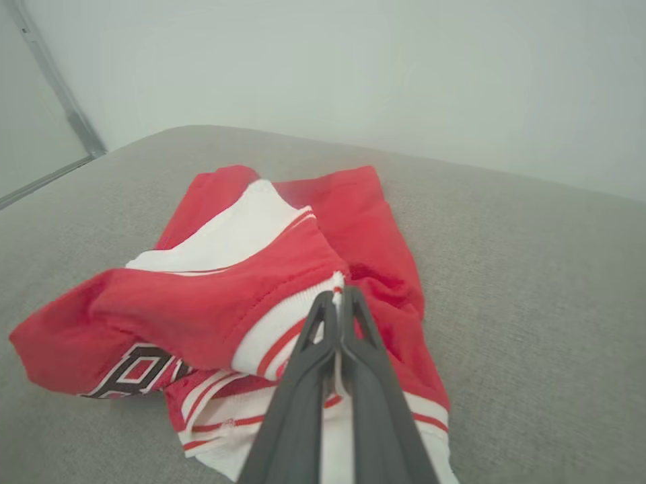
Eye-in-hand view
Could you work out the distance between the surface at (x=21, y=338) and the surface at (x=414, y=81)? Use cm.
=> 58 cm
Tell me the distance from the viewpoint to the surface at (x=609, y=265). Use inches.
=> 10 in
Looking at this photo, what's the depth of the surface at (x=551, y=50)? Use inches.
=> 17 in
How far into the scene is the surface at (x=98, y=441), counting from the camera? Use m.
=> 0.20 m
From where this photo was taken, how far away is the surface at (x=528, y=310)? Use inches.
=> 9 in
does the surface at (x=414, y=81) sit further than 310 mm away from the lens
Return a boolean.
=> true
